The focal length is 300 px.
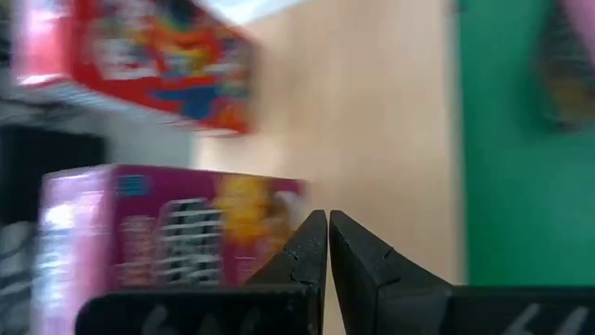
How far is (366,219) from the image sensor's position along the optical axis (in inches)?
6.78

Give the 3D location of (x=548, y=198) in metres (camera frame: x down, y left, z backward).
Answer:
(0.023, -0.203, -0.244)

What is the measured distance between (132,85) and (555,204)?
311 millimetres

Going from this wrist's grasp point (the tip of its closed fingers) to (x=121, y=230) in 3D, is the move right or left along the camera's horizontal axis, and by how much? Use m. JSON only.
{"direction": "left", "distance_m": 0.068}

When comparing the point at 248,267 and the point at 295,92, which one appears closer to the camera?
the point at 248,267

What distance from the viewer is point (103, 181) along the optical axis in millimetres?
95

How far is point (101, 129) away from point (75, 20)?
2457 millimetres

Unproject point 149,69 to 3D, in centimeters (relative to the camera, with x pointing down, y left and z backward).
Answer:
(-5.1, 7.6, -15.1)

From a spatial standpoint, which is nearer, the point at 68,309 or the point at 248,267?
the point at 68,309

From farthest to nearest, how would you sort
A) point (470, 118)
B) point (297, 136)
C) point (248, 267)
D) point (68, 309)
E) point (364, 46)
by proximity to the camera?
point (470, 118) > point (297, 136) > point (364, 46) > point (248, 267) > point (68, 309)

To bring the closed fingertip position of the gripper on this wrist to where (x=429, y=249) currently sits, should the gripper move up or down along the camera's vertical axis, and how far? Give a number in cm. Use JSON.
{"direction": "down", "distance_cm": 2.2}

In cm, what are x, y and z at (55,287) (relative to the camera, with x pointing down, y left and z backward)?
(4.0, 8.5, -10.3)

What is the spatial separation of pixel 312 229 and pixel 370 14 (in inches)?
5.87

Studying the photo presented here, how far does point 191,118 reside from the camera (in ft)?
0.571

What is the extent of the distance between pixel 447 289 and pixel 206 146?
229 mm

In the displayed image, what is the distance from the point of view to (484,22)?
0.276 m

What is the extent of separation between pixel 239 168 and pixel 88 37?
0.120 meters

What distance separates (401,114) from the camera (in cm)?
16.6

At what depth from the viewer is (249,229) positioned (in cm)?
14.6

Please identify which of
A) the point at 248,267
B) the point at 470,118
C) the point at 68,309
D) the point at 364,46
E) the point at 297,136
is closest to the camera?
the point at 68,309

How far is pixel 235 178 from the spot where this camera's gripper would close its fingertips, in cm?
5.4

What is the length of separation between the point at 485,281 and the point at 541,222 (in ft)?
0.220

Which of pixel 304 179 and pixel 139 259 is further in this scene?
pixel 304 179

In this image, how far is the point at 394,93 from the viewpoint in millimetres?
169

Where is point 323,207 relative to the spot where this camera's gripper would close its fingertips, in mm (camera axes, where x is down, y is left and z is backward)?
(4, -4, -77)

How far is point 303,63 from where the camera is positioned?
202mm

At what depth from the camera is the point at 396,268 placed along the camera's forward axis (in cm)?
6.5
